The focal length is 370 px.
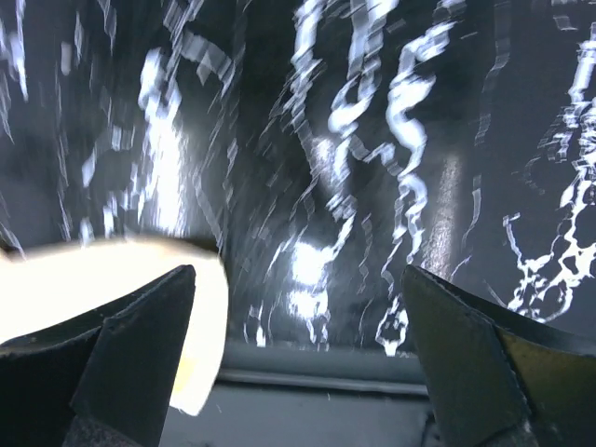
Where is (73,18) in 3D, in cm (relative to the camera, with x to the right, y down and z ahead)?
(-14.9, -13.6, 23.4)

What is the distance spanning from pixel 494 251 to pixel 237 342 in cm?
21.2

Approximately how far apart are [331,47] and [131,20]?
13.2cm

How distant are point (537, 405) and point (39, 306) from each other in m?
0.298

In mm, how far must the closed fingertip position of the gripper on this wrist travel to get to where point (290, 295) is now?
137

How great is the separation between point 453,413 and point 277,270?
0.611 feet

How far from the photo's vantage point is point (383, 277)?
0.915 ft

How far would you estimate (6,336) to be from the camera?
253mm

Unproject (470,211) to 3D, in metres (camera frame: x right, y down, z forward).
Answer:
(0.124, -0.012, 0.267)

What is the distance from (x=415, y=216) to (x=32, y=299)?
28.1cm

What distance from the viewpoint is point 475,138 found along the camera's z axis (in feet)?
0.836

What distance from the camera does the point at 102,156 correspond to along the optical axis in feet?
0.839

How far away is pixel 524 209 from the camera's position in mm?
267

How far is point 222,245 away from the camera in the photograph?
0.892ft

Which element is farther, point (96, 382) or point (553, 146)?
point (553, 146)

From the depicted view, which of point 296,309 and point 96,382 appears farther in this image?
point 296,309

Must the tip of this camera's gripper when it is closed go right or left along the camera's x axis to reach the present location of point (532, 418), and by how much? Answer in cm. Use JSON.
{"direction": "right", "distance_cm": 4.5}

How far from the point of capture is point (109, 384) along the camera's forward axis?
8.4 centimetres

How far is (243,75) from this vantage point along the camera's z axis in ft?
0.801

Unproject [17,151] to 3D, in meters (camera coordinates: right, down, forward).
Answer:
(-0.201, -0.054, 0.254)

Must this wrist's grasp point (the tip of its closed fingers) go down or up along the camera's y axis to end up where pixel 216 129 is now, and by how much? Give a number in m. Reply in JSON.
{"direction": "up", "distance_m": 0.087}

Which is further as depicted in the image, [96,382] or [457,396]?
[457,396]

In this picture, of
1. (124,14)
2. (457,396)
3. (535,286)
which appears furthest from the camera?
(535,286)

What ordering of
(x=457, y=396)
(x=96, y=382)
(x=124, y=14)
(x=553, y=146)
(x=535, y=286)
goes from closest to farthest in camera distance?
(x=96, y=382)
(x=457, y=396)
(x=124, y=14)
(x=553, y=146)
(x=535, y=286)

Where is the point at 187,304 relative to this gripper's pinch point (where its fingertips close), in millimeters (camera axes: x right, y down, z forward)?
(-42, 10, -9)

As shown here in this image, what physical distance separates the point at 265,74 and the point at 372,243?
0.141 m

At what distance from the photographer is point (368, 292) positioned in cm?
28.2
